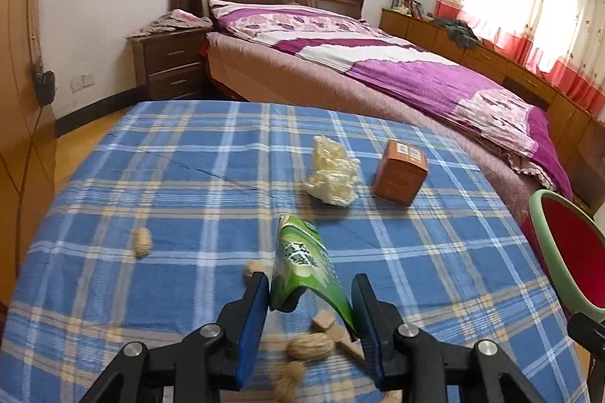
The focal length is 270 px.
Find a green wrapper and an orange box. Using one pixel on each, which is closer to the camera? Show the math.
Green wrapper: pixel (303, 271), depth: about 9.8 cm
Orange box: pixel (400, 172), depth: about 25.4 cm
Compare the depths: 9.8 < 25.4
Closer to the camera: green wrapper
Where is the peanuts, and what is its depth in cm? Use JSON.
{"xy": [309, 347], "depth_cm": 14.9}
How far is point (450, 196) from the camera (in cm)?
30.8
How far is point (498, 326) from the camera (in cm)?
18.5
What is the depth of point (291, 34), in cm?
126.6
